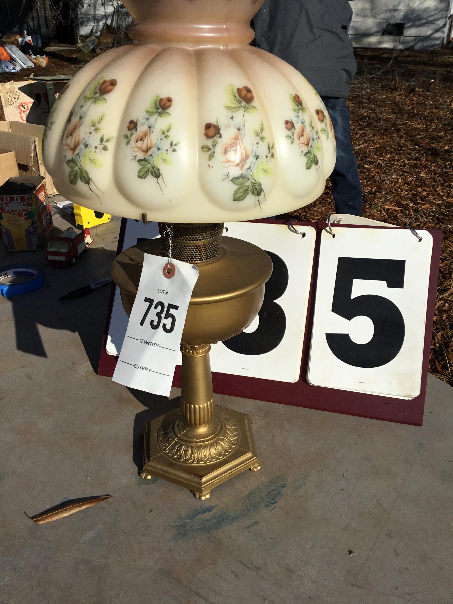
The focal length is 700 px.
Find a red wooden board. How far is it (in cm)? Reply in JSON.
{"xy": [303, 388], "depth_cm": 87.6}
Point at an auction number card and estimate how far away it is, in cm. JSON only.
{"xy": [370, 311], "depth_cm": 87.2}
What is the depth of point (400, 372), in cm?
85.2
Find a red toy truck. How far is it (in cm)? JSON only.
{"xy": [67, 247], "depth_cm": 120.0}
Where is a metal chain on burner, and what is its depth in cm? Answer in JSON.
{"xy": [170, 241], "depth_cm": 67.0}
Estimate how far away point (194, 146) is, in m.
0.58
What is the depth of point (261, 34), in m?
1.07
